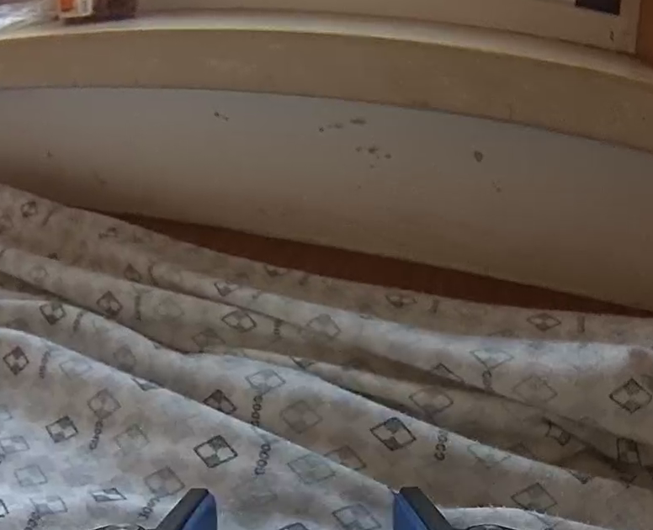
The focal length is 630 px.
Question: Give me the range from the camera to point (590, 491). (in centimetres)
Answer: 15.7 cm

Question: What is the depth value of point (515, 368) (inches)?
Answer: 7.5 in

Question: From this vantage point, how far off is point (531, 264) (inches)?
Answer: 11.8 in

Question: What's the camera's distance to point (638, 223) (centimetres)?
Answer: 27.1 cm

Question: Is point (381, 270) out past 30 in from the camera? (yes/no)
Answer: no

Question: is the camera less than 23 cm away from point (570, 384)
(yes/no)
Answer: yes

